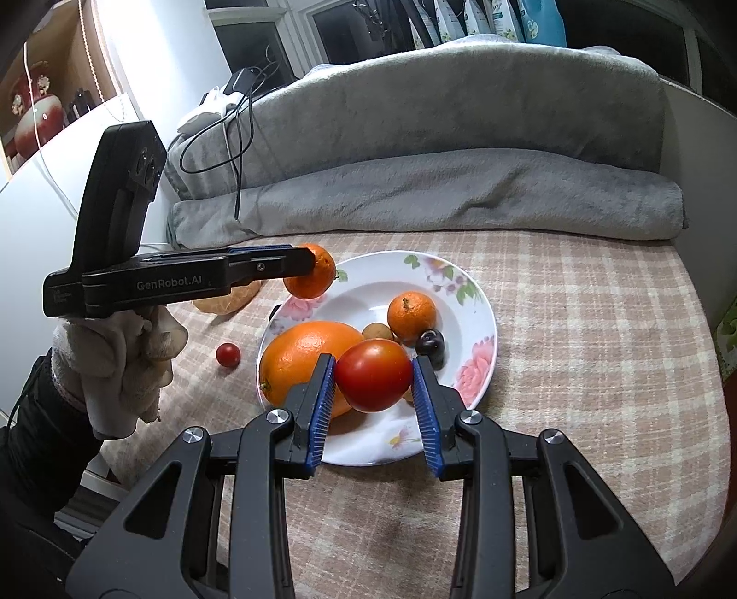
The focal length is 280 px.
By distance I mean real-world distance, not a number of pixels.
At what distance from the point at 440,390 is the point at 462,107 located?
0.939 ft

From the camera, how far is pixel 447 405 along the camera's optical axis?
83 millimetres

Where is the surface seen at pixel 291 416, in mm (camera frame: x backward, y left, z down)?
(-76, 23, 37)

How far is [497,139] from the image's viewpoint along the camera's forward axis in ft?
0.847

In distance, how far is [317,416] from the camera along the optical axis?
8.0cm

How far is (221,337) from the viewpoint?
0.288m

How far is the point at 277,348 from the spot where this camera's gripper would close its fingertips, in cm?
6.2

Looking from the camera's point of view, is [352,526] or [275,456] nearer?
[275,456]

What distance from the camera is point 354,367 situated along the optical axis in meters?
0.113

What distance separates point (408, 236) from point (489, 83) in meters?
0.199

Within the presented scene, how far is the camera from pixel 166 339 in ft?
0.481

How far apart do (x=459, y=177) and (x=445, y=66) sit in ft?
0.414

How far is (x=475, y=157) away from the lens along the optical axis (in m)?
0.265

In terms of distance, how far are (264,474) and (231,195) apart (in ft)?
1.586

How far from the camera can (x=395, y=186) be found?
0.312 m

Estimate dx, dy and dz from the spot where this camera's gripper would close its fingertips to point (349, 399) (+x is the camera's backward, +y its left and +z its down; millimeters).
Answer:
(15, 10, 10)

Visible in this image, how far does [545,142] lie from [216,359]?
0.413 m

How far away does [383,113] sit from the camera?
0.919 ft

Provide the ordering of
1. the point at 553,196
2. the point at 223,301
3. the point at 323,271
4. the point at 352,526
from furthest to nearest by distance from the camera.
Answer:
the point at 223,301 → the point at 553,196 → the point at 323,271 → the point at 352,526

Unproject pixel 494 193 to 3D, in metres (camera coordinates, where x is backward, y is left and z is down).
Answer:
(-0.265, -0.130, -0.102)

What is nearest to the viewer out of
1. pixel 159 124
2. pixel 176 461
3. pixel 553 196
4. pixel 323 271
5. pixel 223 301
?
pixel 176 461

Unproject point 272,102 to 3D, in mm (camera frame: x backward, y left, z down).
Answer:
(-300, 129, -250)

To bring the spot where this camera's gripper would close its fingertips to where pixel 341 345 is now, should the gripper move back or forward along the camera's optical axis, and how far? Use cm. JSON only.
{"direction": "forward", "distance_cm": 3.1}

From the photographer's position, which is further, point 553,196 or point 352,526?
point 553,196

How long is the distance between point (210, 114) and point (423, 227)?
421 millimetres

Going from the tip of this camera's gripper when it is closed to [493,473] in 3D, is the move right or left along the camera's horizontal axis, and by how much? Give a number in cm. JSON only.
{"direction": "right", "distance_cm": 2.7}

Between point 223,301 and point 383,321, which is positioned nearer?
point 383,321
